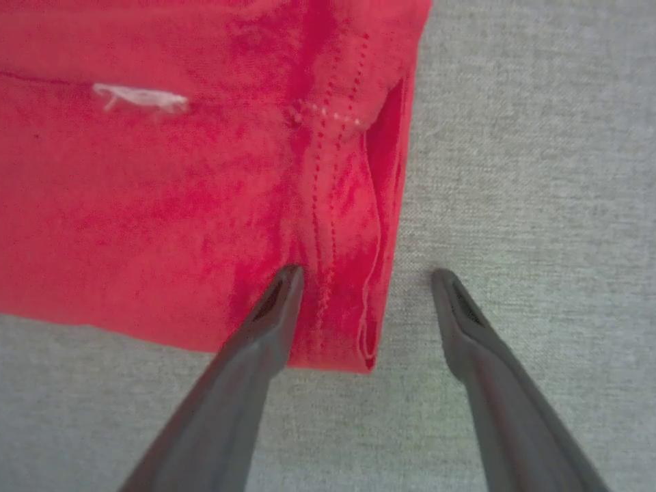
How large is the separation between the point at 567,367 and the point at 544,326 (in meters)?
0.015

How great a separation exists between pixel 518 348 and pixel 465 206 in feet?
0.149

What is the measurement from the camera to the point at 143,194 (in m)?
0.101

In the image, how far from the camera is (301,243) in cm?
9.7

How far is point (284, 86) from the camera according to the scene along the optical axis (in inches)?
3.57

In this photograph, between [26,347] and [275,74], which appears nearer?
[275,74]

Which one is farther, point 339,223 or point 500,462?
point 339,223

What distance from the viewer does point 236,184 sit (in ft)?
0.320

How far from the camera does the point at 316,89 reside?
8.6cm

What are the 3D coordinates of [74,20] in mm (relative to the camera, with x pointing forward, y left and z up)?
(90, 67, 60)

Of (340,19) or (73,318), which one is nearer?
(340,19)

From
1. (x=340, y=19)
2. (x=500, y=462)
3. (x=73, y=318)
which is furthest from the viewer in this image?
(x=73, y=318)

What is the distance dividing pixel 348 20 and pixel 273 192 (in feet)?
0.155

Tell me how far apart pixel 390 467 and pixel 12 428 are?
132 millimetres

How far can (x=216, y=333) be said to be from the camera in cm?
10.5

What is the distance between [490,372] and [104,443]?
0.127 meters

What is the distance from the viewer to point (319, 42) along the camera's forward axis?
84 millimetres

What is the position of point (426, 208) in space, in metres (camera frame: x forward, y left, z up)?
(0.094, -0.028, 0.011)

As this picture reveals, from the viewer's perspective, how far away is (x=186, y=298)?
0.104 metres

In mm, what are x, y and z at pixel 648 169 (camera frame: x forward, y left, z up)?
(86, -90, 21)

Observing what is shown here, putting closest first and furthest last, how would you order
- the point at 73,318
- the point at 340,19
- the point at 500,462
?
1. the point at 500,462
2. the point at 340,19
3. the point at 73,318

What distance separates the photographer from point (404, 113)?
87mm

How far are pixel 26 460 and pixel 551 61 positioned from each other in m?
0.217
